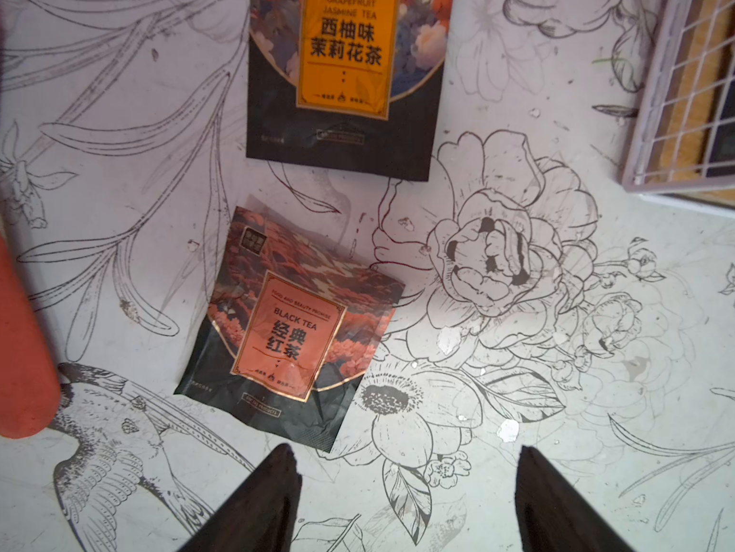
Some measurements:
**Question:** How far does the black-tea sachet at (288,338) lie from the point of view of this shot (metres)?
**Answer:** Approx. 0.145 m

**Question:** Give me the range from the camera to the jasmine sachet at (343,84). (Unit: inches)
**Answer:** Approx. 5.1 in

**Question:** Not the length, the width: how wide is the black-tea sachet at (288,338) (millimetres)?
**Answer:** Approx. 74 mm

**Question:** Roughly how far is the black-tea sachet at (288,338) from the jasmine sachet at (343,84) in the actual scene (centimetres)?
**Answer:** Approx. 10.3 cm

